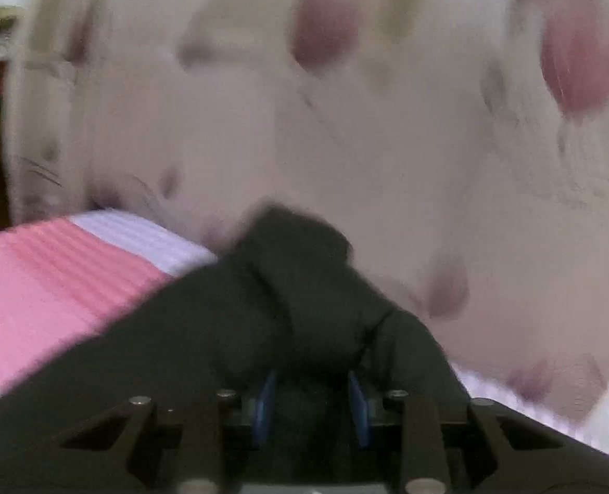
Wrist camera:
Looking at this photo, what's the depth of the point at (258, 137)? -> 549 mm
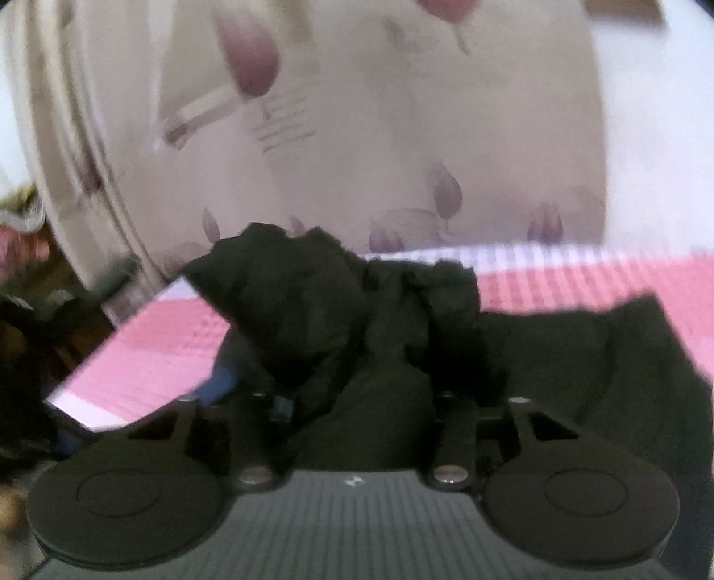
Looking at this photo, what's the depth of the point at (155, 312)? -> 619 mm
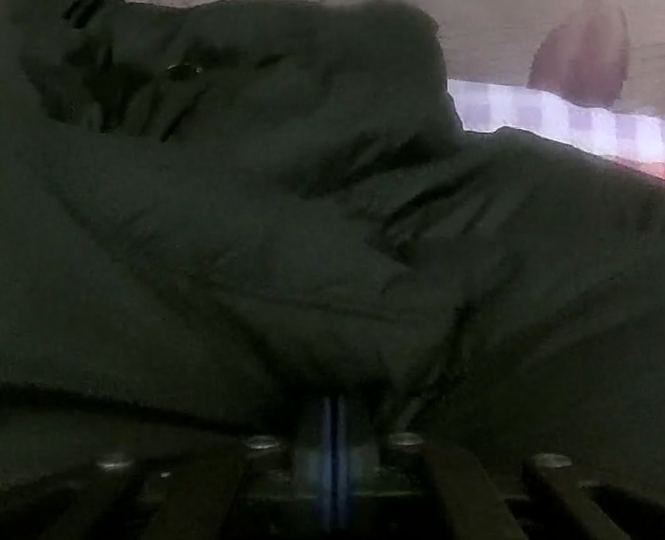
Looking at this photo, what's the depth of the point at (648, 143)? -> 312 mm
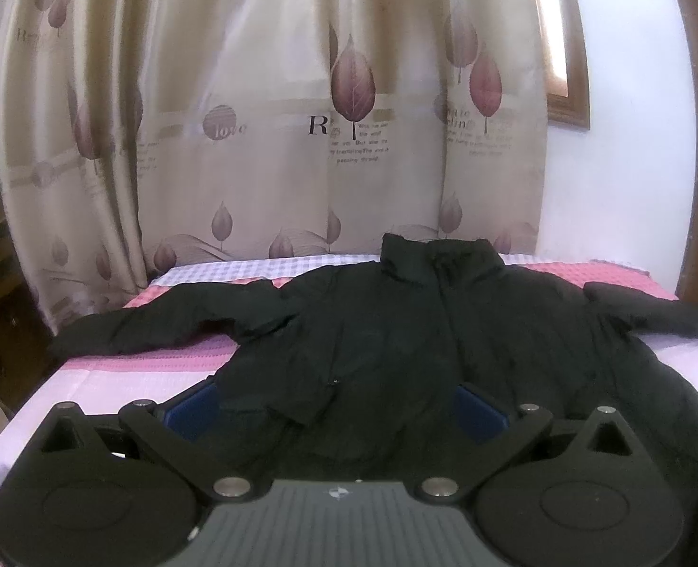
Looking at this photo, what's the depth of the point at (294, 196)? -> 737 mm
